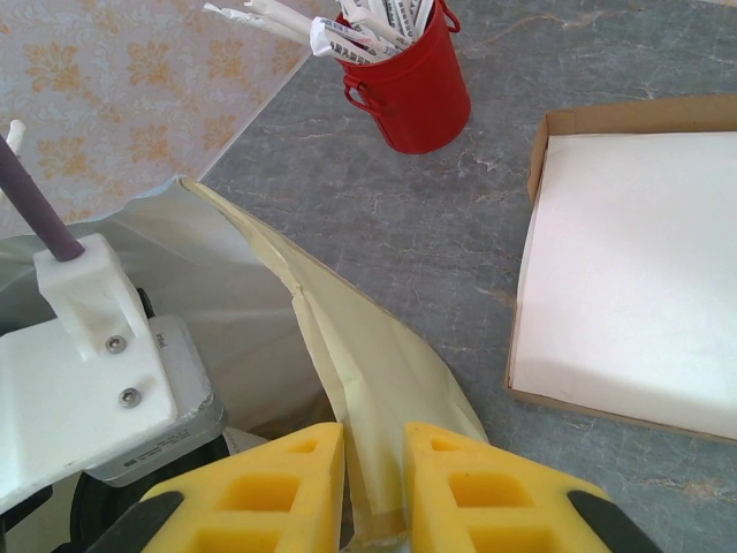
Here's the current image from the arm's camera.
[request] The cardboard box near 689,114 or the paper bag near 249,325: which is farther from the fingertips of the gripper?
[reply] cardboard box
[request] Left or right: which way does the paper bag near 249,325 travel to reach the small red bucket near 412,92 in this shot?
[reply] right
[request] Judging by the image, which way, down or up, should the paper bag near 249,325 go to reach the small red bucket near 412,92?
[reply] up
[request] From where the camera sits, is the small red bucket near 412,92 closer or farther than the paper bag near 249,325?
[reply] farther
